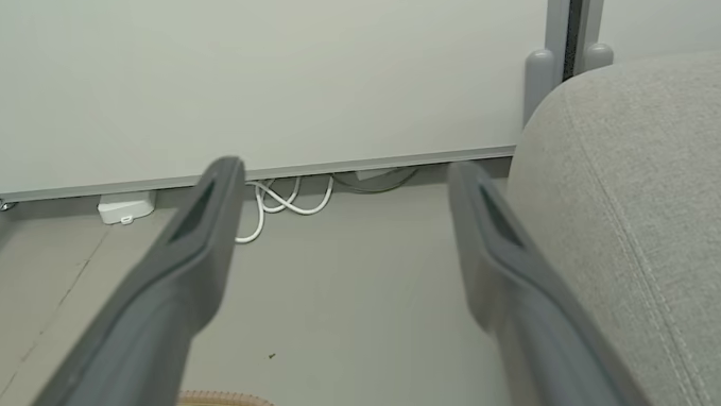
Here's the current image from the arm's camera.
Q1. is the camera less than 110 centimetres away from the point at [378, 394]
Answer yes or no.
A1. Yes.

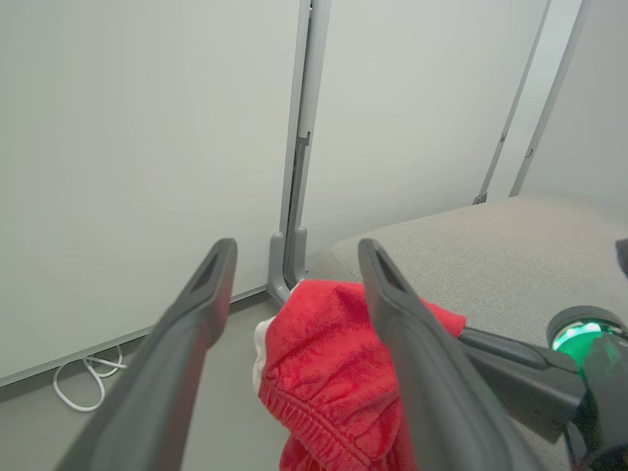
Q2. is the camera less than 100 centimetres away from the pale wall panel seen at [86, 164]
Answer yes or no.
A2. Yes.

